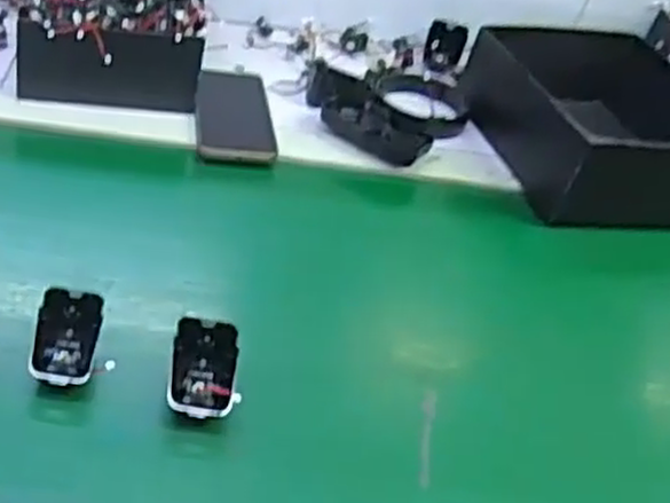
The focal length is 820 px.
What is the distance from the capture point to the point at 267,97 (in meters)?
0.888

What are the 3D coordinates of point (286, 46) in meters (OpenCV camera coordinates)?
(-0.064, -0.240, 0.980)

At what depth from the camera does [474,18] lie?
1039mm

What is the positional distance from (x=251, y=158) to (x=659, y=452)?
686mm

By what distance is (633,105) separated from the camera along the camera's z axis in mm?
984

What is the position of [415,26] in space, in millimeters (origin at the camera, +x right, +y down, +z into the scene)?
(82, -265, 1032)

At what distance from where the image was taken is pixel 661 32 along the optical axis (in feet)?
3.469

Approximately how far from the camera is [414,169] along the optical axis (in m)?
0.849

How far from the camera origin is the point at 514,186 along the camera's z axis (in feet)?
2.800

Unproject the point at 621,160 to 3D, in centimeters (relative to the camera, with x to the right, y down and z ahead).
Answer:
(23.0, -7.6, 78.5)

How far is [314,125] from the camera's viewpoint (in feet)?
2.841

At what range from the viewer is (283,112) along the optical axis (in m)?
0.885

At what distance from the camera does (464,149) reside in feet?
2.887
